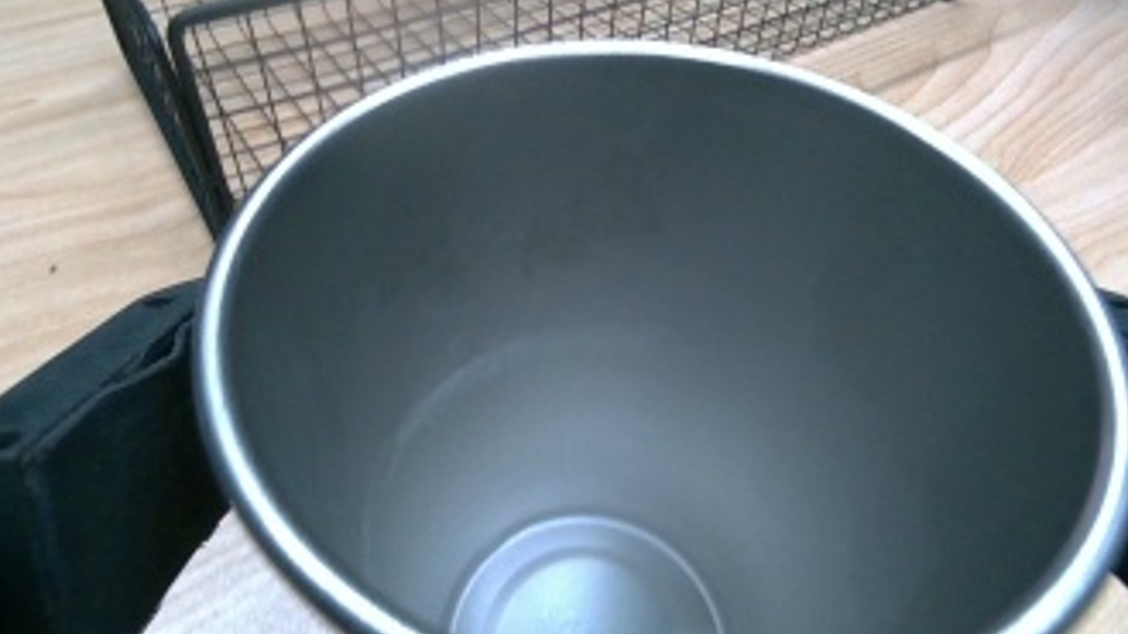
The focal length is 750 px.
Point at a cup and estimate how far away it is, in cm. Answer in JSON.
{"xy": [663, 358], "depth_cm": 12.2}
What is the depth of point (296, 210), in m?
0.074
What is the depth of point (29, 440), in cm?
5.5
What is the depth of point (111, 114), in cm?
28.2
